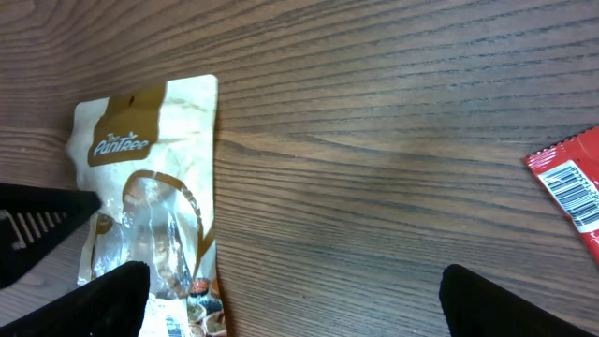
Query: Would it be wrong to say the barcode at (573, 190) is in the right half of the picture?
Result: No
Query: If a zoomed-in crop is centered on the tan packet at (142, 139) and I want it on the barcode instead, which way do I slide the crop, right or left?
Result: Right
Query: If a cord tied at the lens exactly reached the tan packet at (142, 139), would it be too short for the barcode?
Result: No
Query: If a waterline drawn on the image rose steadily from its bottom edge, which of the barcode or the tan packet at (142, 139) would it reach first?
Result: The barcode
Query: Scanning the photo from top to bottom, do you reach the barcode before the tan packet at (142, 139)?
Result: No
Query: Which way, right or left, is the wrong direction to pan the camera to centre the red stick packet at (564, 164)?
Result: Left
